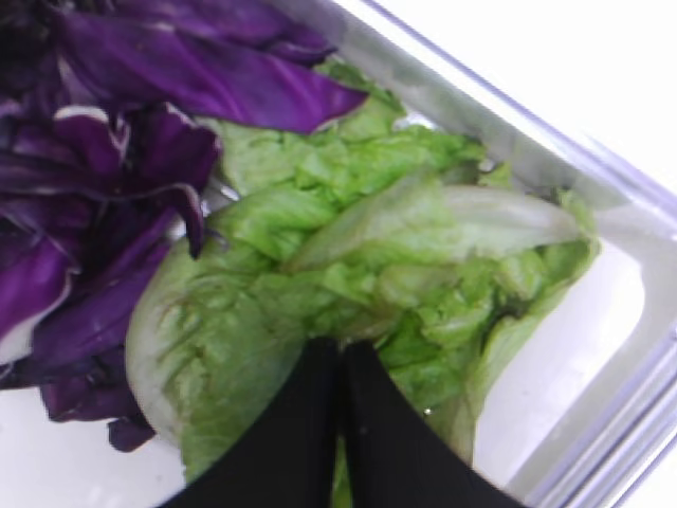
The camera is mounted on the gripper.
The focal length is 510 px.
Prompt: What is the distance between the camera and the spot at pixel 590,239?
[1] 0.170 m
[2] 0.117 m
Response: 2

Prompt: how far away is the spot at pixel 456,219 from the camera in this shot
[1] 0.041 m
[2] 0.068 m
[3] 0.114 m
Response: 3

Prompt: Which one is closer up, the spot at pixel 622,410 or the spot at pixel 135,352?
[1] the spot at pixel 135,352
[2] the spot at pixel 622,410
Response: 2

Prompt: What distance separates the spot at pixel 239,80 from the camera?
[1] 0.188 m
[2] 0.076 m
[3] 0.295 m
[4] 0.119 m
Response: 4

Prompt: Tell me which of the spot at pixel 131,423 and the spot at pixel 163,102 sits nearer to the lens.
[1] the spot at pixel 131,423
[2] the spot at pixel 163,102
Response: 2

